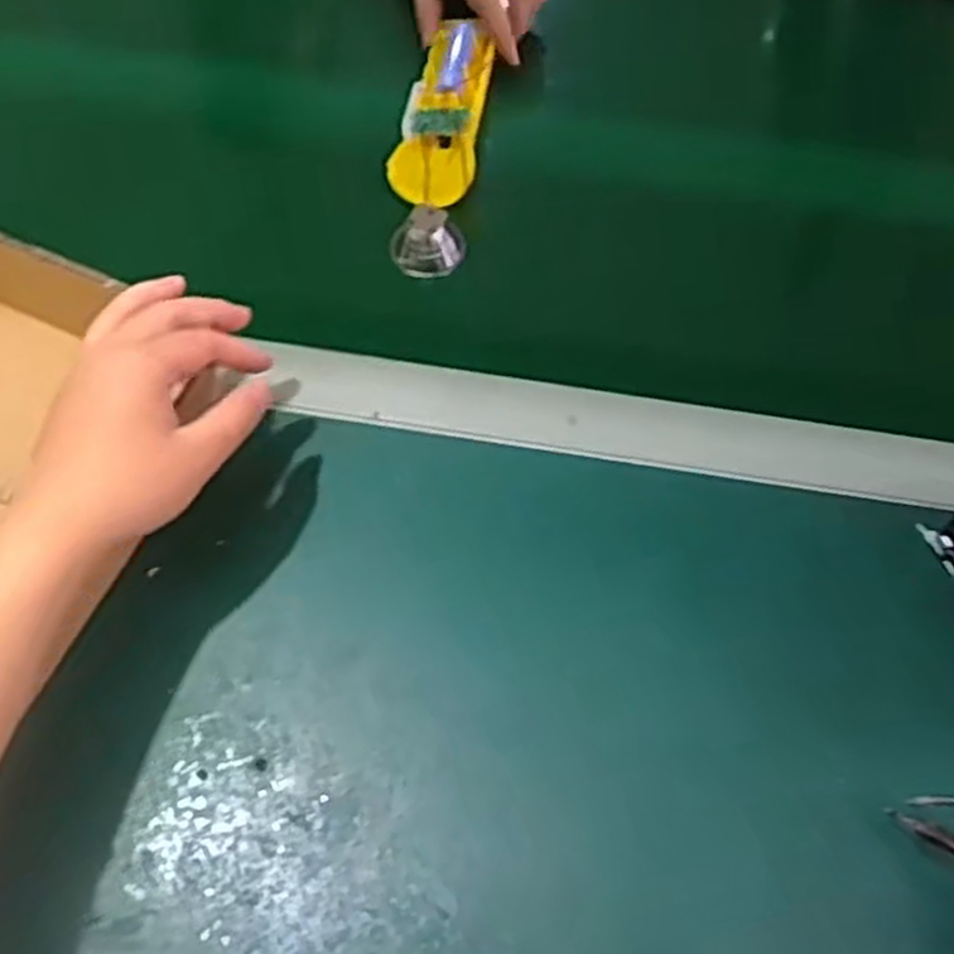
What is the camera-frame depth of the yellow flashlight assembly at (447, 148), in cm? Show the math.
Opposite edges: (456, 19), (415, 279)
Real size across the line of sight: about 17.2 cm
Size in pixels = sqrt((456 - 415)^2 + (279 - 19)^2) = 263 px
Focal length: about 970 px
Depth = focal length * real size / size in pixels = 970 * 17.2 / 263 = 63.4 cm
